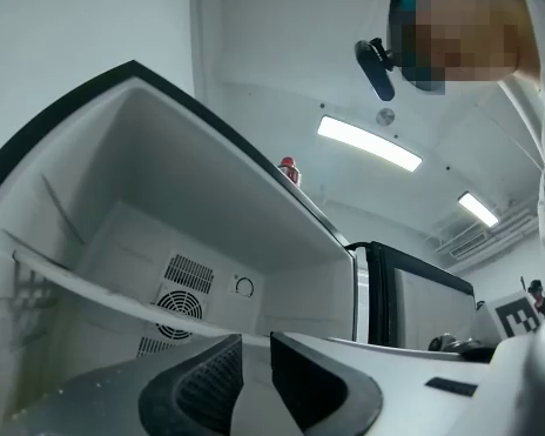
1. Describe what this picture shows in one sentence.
A gripper points toward an open white compartment with dark edges and vents on its back wall, while a person with a blurred face leans in from the upper right.
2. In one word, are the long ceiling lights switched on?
Yes
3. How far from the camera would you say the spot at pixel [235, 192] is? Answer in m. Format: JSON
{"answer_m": 0.201}
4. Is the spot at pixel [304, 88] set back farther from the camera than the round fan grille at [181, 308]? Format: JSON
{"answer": true}
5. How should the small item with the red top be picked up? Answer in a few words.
Grip gently and keep it upright.
